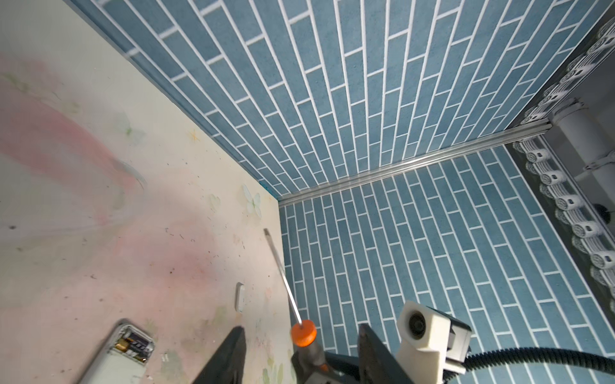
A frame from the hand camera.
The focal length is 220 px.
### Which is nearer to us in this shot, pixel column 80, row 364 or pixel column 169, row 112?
Pixel column 80, row 364.

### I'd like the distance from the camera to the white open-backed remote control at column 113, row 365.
8.9 inches.

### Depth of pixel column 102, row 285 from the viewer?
9.6 inches.

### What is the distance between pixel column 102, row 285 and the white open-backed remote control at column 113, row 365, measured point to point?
3.2 inches.

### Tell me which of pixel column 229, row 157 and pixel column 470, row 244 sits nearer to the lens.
Pixel column 229, row 157.

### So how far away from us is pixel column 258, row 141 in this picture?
23.6 inches.

